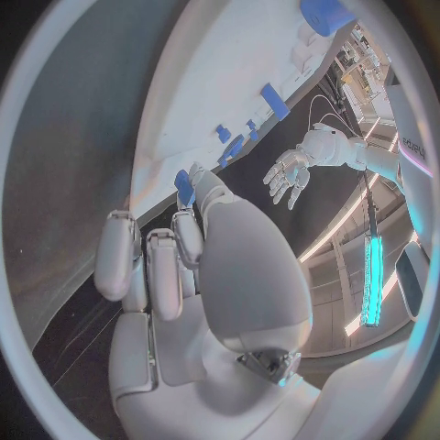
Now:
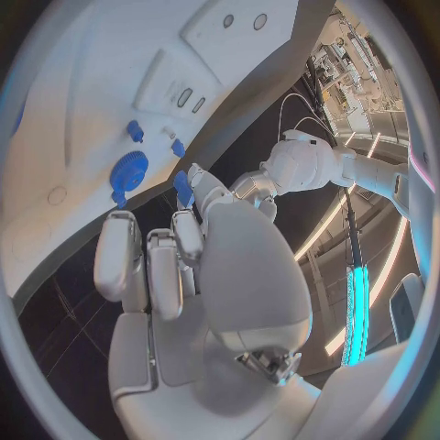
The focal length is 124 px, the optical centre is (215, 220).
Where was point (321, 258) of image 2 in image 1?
[345, 246]
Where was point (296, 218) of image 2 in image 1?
[321, 201]
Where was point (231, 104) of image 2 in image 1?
hidden
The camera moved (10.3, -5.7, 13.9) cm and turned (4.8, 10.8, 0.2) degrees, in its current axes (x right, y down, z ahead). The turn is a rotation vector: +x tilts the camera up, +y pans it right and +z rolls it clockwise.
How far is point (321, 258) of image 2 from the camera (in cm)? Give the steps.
Match in image 1: (345, 246)
Lens distortion: too large to triangulate
Depth by eye ≈ 227.1 cm
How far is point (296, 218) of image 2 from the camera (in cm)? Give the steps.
Match in image 1: (321, 201)
Lens distortion: too large to triangulate
Depth by eye ≈ 101.4 cm
